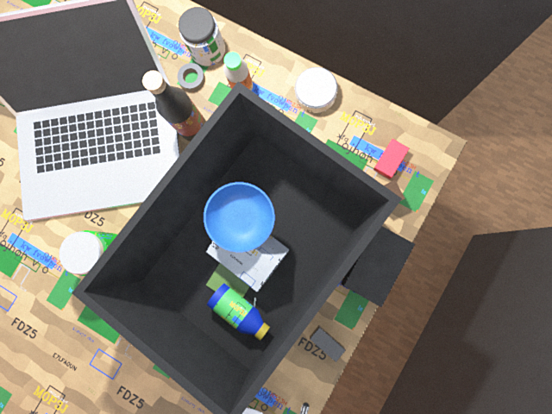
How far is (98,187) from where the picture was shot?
82.3 centimetres

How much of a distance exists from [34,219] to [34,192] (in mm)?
55

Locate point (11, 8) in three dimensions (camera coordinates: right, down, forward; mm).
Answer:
(-589, -443, 897)

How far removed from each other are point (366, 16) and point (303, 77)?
383 millimetres

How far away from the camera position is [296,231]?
2.610 ft

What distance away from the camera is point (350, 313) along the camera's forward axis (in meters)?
0.774

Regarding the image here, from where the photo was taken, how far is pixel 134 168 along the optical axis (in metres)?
0.823

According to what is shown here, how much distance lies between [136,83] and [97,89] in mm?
80

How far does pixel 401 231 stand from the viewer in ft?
2.576

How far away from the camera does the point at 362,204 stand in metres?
0.727

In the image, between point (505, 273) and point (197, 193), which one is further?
point (505, 273)

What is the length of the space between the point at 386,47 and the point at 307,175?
548 millimetres

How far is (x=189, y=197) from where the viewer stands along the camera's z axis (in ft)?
2.363

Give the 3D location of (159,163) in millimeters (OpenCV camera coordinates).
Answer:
(-237, -89, 821)

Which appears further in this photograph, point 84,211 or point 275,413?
point 84,211

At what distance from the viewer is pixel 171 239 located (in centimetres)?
79.0

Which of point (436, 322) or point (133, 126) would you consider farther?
point (436, 322)

